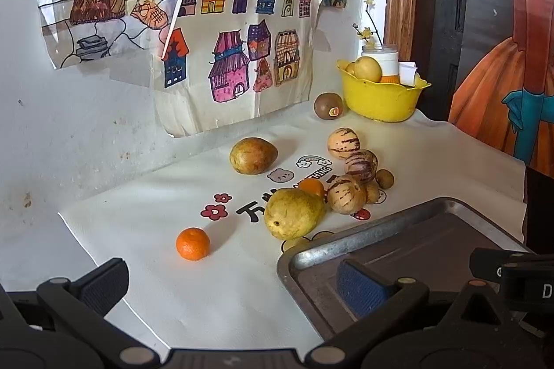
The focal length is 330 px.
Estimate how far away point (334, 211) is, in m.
0.392
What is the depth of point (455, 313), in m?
0.065
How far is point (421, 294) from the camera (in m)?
0.078
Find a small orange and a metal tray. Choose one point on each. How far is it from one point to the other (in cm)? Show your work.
Small orange: at (193, 241), depth ~ 31.2 cm
Metal tray: at (427, 241), depth ~ 33.5 cm
Offset across the image ~ 27.2 cm
Depth offset = 33.5 - 31.2 = 2.3 cm
Total distance = sqrt(offset across the image**2 + depth offset**2) = sqrt(27.2**2 + 2.3**2) = 27.3 cm
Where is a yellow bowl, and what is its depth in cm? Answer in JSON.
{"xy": [376, 100], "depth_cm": 60.0}
